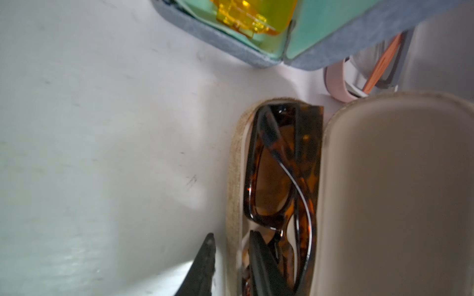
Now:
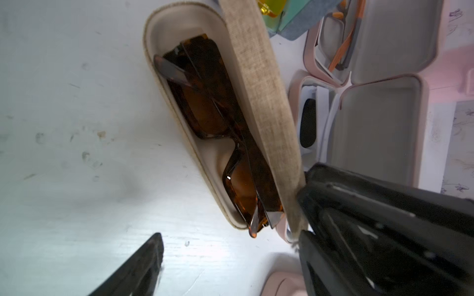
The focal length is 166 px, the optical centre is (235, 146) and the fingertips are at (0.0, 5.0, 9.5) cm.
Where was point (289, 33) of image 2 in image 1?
[306, 64]
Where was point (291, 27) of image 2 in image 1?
[309, 56]
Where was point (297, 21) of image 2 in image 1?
[321, 50]
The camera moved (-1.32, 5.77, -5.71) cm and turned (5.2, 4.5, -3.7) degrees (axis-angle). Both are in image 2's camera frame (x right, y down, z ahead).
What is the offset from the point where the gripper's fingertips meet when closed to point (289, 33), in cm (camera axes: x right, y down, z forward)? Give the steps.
In image 1: (306, 64)
Lens distortion: small, but non-square pixels can throw off triangulation
Depth by eye ≈ 13.4 cm
Right of the camera ≈ 4.4 cm
Down from the camera ≈ -8.6 cm
From the fingertips = (right, down, depth) − fingertips = (4.4, -8.6, 13.4) − (0.0, 5.0, 9.5) = (4.4, -13.6, 3.9) cm
Would closing now pinch that exact spot? no
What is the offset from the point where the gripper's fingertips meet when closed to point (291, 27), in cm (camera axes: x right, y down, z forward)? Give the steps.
In image 1: (309, 56)
Lens distortion: small, but non-square pixels can throw off triangulation
Depth by eye ≈ 12.7 cm
Right of the camera ≈ 4.3 cm
Down from the camera ≈ -8.6 cm
From the fingertips = (right, down, depth) − fingertips = (4.3, -8.6, 12.7) − (0.0, 5.0, 9.5) = (4.3, -13.6, 3.2) cm
Would closing now pinch that exact spot? no
